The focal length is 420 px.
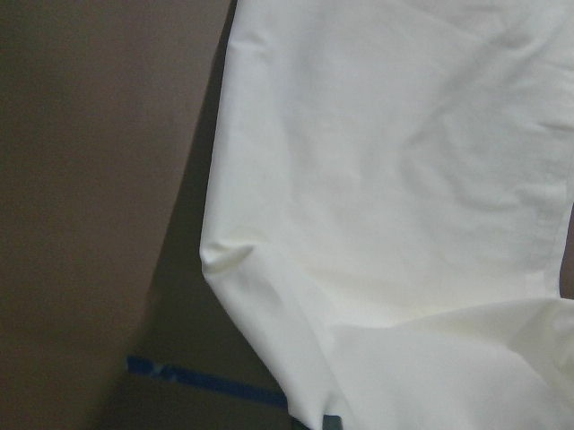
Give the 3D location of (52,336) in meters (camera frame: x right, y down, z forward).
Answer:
(-0.147, 0.075, 0.261)

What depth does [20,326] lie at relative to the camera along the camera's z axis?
0.257m

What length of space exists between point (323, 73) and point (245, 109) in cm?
6.1

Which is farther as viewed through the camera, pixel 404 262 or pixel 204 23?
pixel 404 262

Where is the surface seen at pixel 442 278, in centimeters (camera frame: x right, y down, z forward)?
(11.9, 4.6, 31.9)

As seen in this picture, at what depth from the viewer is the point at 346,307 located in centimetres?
29.2

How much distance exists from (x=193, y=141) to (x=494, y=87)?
9.34 inches

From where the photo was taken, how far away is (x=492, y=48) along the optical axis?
323 mm

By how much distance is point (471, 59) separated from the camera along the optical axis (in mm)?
319

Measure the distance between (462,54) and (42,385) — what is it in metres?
0.371

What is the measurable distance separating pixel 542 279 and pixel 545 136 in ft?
0.385

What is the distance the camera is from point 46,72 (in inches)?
10.10

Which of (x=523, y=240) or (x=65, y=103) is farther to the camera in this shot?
(x=523, y=240)

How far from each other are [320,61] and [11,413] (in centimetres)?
30.4

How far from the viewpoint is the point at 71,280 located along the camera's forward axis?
263 millimetres

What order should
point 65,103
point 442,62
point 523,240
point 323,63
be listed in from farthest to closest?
point 523,240 > point 442,62 > point 323,63 > point 65,103

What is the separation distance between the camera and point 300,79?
0.289 meters

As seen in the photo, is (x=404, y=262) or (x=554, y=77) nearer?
(x=404, y=262)

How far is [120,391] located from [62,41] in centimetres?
22.5

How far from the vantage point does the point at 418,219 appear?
31.4 cm

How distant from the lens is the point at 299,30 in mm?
288

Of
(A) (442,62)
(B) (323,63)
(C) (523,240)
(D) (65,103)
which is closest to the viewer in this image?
(D) (65,103)

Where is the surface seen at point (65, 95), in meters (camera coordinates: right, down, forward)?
(-0.138, -0.076, 0.260)
